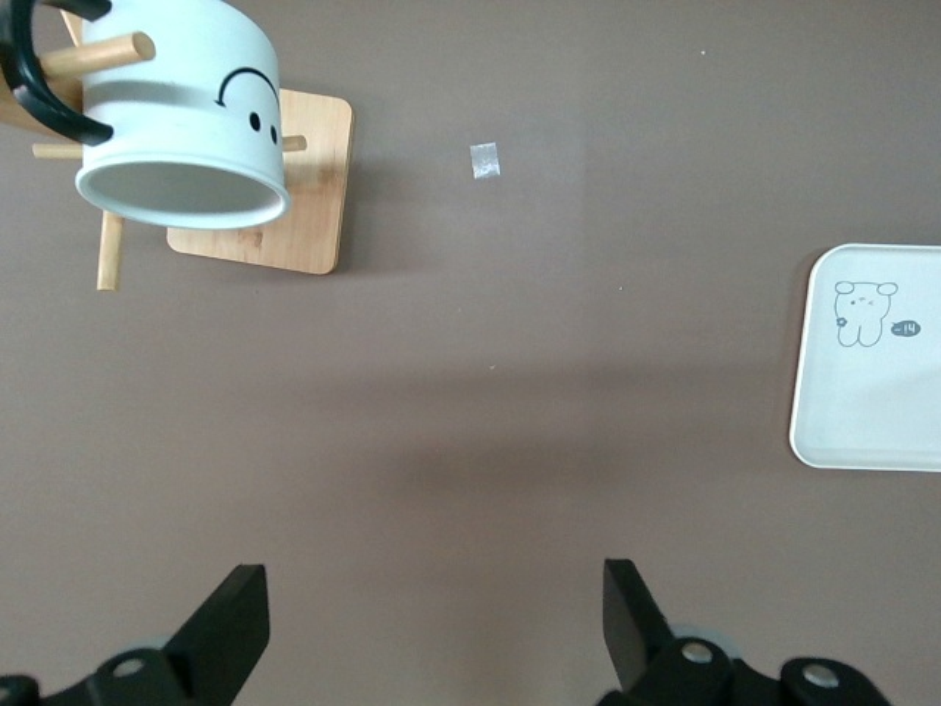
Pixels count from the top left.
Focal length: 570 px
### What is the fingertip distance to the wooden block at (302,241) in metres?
0.432 m

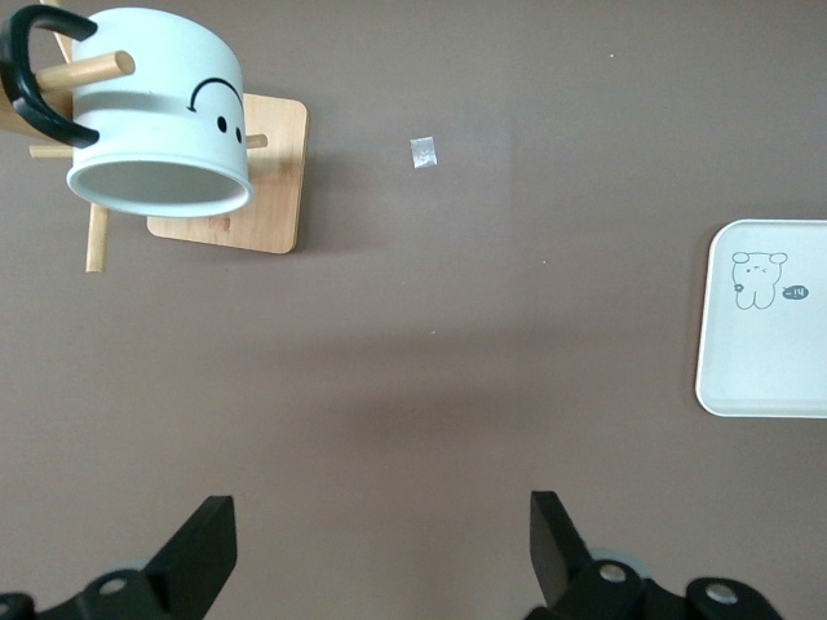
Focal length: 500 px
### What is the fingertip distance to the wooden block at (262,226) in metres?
0.430 m

